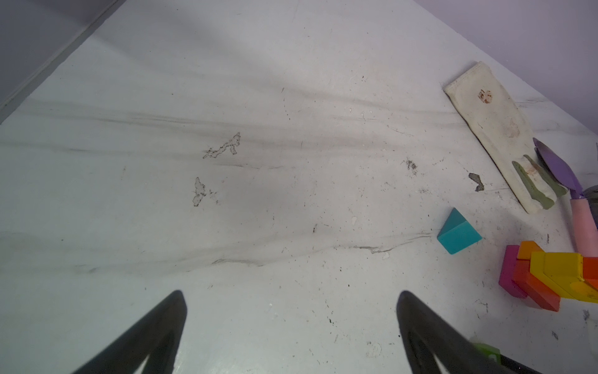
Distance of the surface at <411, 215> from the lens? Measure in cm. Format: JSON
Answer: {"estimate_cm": 27.9}
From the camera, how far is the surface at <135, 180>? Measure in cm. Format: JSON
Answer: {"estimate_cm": 20.5}
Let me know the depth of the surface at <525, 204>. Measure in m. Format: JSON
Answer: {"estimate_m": 0.334}
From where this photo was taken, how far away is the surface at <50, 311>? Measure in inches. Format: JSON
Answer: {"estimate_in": 6.6}
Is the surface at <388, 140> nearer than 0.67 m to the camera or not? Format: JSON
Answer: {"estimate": true}
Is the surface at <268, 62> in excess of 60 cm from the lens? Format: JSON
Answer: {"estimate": false}
